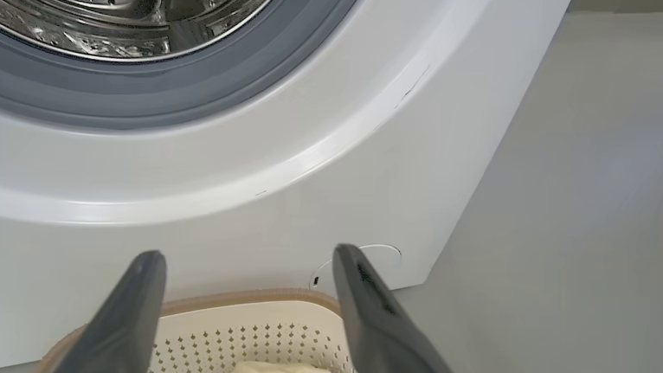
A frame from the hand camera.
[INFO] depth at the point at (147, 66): 0.277 m
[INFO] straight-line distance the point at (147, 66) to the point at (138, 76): 0.013 m
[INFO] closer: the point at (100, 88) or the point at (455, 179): the point at (100, 88)
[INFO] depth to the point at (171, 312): 0.344 m
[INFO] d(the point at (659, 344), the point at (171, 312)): 0.548 m
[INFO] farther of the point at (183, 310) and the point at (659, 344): the point at (659, 344)
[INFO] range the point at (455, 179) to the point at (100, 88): 0.306 m
